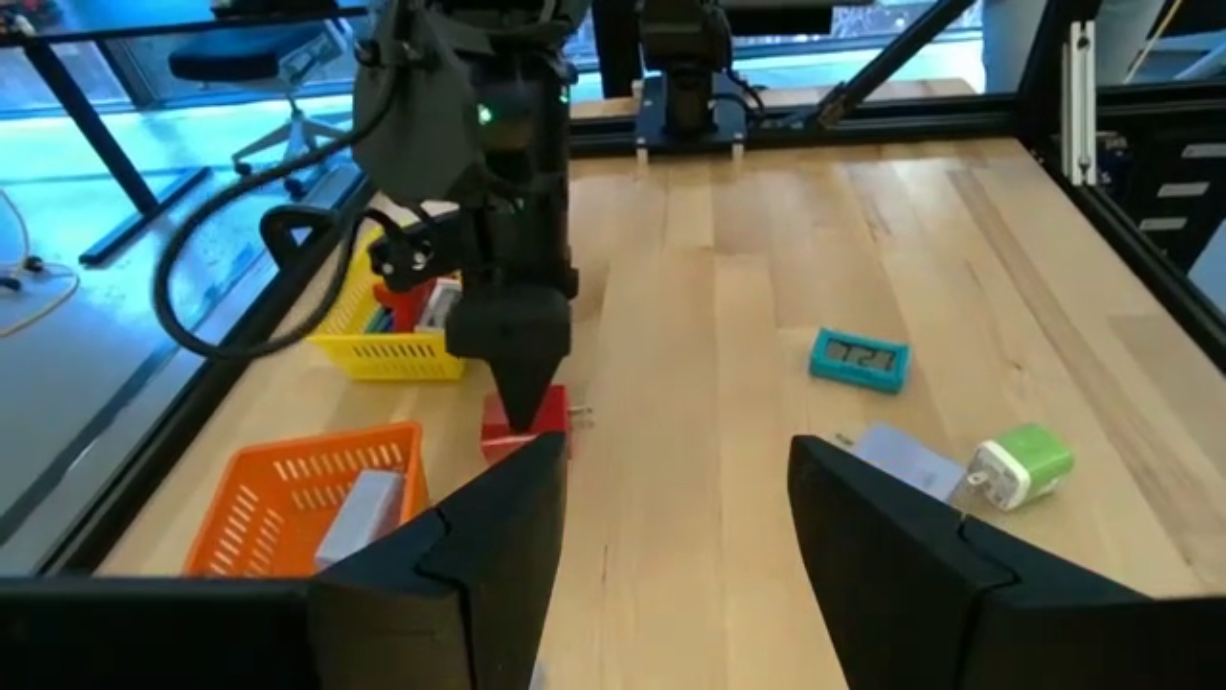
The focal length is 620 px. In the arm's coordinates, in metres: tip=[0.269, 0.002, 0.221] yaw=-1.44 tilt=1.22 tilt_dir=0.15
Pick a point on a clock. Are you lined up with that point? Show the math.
Clock: pixel (857, 361)
Spot straight below the gripper: below the picture
Gap right in the picture ≈ 0.139 m
Gap up in the picture ≈ 0.253 m
Picture right, in the arm's axes = (cos(yaw), sin(yaw)) = (cos(-1.44), sin(-1.44)) = (0.130, -0.991)
Picture up, in the arm's axes = (-sin(yaw), cos(yaw)) = (0.991, 0.130)
Move = gap right × picture right + gap up × picture up = 0.139 × (0.130, -0.991) + 0.253 × (0.991, 0.130) = (0.269, -0.105) m
New position = tip + move = (0.269, 0.002) + (0.269, -0.105) = (0.538, -0.103) m
Distance to move = √(0.269² + (-0.105)²) = 0.289 m
Lined up (within 0.02 m)? 0.289 ≥ 0.02, so no
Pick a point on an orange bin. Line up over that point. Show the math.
Orange bin: pixel (292, 478)
Spot straight below the gripper: below the picture
Gap right in the picture ≈ -0.225 m
Gap up in the picture ≈ 0.167 m
Picture right, in the arm's axes = (cos(yaw), sin(yaw)) = (cos(-1.44), sin(-1.44)) = (0.130, -0.991)
Picture up, in the arm's axes = (-sin(yaw), cos(yaw)) = (0.991, 0.130)
Move = gap right × picture right + gap up × picture up = -0.225 × (0.130, -0.991) + 0.167 × (0.991, 0.130) = (0.136, 0.245) m
New position = tip + move = (0.269, 0.002) + (0.136, 0.245) = (0.405, 0.247) m
Distance to move = √(0.136² + 0.245²) = 0.280 m
Lined up already (within 0.02 m)? 0.280 ≥ 0.02, so no
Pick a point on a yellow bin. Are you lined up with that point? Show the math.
Yellow bin: pixel (372, 355)
Spot straight below the gripper: below the picture
Gap right in the picture ≈ -0.204 m
Gap up in the picture ≈ 0.269 m
Picture right, in the arm's axes = (cos(yaw), sin(yaw)) = (cos(-1.44), sin(-1.44)) = (0.130, -0.991)
Picture up, in the arm's axes = (-sin(yaw), cos(yaw)) = (0.991, 0.130)
Move = gap right × picture right + gap up × picture up = -0.204 × (0.130, -0.991) + 0.269 × (0.991, 0.130) = (0.240, 0.237) m
New position = tip + move = (0.269, 0.002) + (0.240, 0.237) = (0.509, 0.239) m
Distance to move = √(0.240² + 0.237²) = 0.337 m
Lined up (within 0.02 m)? 0.337 ≥ 0.02, so no
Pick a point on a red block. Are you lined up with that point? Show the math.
Red block: pixel (495, 439)
Spot straight below the gripper: below the picture
Gap right in the picture ≈ -0.108 m
Gap up in the picture ≈ 0.202 m
Picture right, in the arm's axes = (cos(yaw), sin(yaw)) = (cos(-1.44), sin(-1.44)) = (0.130, -0.991)
Picture up, in the arm's axes = (-sin(yaw), cos(yaw)) = (0.991, 0.130)
Move = gap right × picture right + gap up × picture up = -0.108 × (0.130, -0.991) + 0.202 × (0.991, 0.130) = (0.186, 0.133) m
New position = tip + move = (0.269, 0.002) + (0.186, 0.133) = (0.455, 0.135) m
Distance to move = √(0.186² + 0.133²) = 0.229 m
Lined up (within 0.02 m)? 0.229 ≥ 0.02, so no
